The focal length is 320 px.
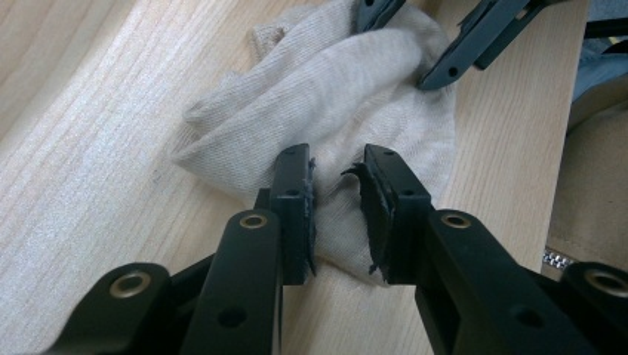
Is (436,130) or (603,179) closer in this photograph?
(436,130)

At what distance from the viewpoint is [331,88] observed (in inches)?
3.97

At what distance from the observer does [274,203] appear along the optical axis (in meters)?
0.07

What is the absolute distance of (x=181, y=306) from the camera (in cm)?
6.0

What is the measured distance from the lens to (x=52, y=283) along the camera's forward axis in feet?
0.31

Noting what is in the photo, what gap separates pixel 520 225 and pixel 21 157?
18.5cm

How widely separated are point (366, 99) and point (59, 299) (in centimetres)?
11.4

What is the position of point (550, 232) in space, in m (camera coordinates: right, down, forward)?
(0.122, 0.029, 0.165)

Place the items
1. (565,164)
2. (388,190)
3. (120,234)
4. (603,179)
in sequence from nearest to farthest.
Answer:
(388,190) < (120,234) < (603,179) < (565,164)

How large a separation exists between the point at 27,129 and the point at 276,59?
8.2 cm

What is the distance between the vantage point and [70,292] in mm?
94

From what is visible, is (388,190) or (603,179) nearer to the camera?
(388,190)

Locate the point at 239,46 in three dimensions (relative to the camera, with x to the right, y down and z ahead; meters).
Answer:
(-0.029, -0.051, 0.124)

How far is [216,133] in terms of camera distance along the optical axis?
88mm

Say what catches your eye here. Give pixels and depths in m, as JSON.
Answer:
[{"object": "sock", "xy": [326, 95], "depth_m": 0.100}]

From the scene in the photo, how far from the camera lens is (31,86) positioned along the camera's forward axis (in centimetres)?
10.4

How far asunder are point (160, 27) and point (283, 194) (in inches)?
3.52

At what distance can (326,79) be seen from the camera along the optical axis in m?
0.10
